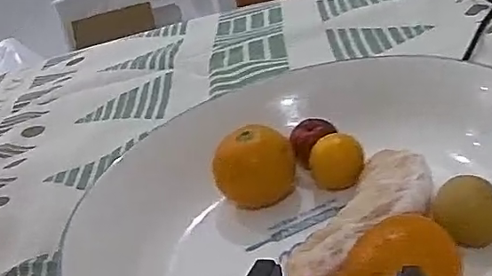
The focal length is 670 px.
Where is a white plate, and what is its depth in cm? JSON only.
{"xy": [151, 236], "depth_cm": 27.9}
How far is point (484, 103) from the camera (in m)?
0.286
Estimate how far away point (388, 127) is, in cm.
31.4
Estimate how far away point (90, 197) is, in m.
0.274
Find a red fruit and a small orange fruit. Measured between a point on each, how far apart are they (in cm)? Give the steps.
Red fruit: pixel (305, 136), depth ~ 30.9 cm
Small orange fruit: pixel (255, 168), depth ~ 28.9 cm
Gap across the image ~ 2.5 cm
Depth gap = 30.9 - 28.9 = 2.0 cm
Total distance = sqrt(gap across the image**2 + depth gap**2) = sqrt(2.5**2 + 2.0**2) = 3.2 cm
